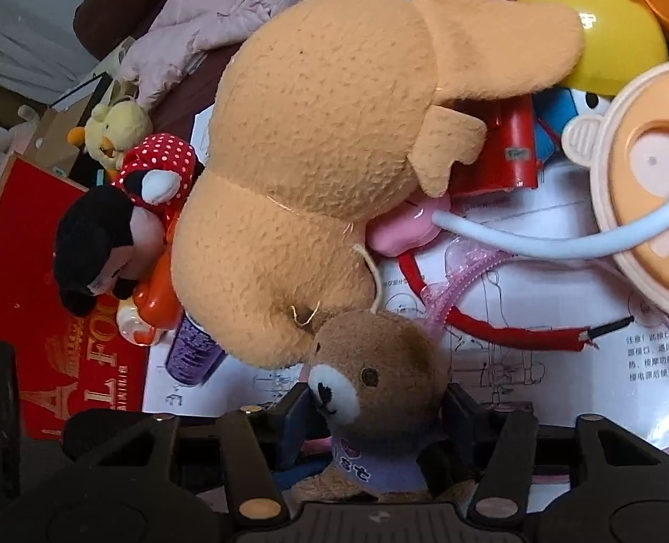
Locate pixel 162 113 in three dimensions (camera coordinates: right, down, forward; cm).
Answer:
(-37.3, -33.8, 76.3)

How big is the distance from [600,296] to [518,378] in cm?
5.4

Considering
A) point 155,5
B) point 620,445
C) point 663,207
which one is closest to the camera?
point 620,445

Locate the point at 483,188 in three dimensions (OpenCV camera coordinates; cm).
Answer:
(6.3, -3.7, 16.2)

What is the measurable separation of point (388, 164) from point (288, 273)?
0.201 ft

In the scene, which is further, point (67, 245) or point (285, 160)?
point (67, 245)

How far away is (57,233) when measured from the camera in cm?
29.6

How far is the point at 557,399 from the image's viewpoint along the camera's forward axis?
0.152m

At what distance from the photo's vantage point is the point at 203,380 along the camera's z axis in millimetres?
319

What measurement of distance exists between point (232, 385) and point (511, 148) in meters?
0.250

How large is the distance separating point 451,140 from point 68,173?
1.035 m

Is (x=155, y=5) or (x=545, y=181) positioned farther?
(x=155, y=5)

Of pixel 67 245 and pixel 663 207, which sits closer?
pixel 663 207

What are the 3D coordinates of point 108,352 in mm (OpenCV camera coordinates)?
(-264, 88, 406)

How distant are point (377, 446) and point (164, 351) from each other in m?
0.333

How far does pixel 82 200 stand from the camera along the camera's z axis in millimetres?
298

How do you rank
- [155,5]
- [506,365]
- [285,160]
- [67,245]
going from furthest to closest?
[155,5]
[67,245]
[506,365]
[285,160]

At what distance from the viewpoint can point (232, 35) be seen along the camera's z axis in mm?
667

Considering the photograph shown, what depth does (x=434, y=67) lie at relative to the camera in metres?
0.127

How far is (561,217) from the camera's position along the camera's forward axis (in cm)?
17.8

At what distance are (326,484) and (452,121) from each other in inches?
6.55

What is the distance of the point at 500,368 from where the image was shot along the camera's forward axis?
17.5 centimetres

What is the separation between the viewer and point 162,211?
13.24 inches
